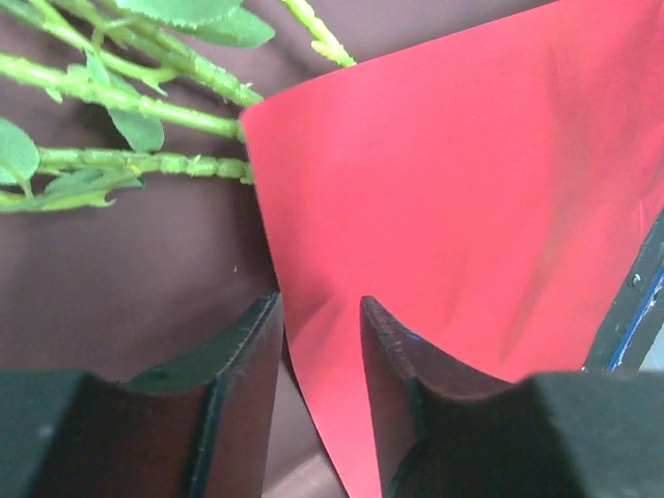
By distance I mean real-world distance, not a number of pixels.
How far does point x=202, y=369 sit from point x=132, y=370?
Approximately 8.6 centimetres.
please estimate depth for point x=38, y=343
Approximately 13.0 centimetres.
Answer this for the image: point x=132, y=370 closer to the camera than point x=202, y=369? (yes/no)
No.
In this image, which is closer: point x=116, y=100 or point x=471, y=376?
Point x=471, y=376.
Which is closest to the camera between point x=106, y=343 and point x=48, y=150?
Point x=48, y=150.
